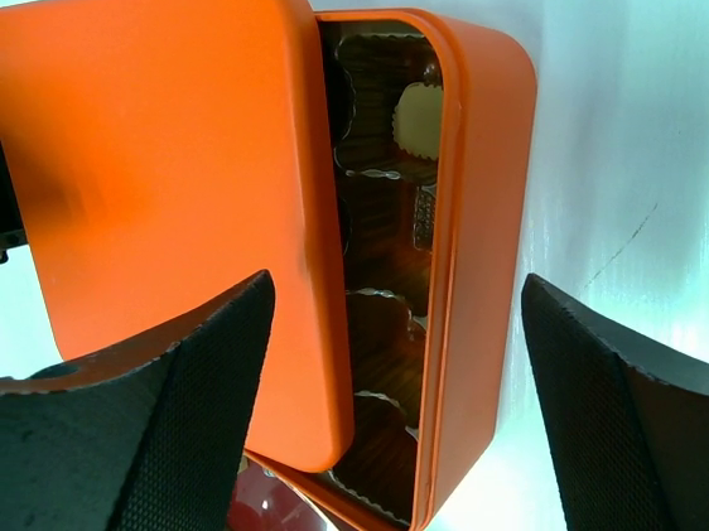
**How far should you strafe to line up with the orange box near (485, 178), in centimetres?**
Right 2.5 cm

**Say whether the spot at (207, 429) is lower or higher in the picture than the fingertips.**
Lower

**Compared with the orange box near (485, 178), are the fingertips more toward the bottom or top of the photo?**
Bottom

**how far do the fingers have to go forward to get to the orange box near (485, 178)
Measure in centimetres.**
1.7 cm

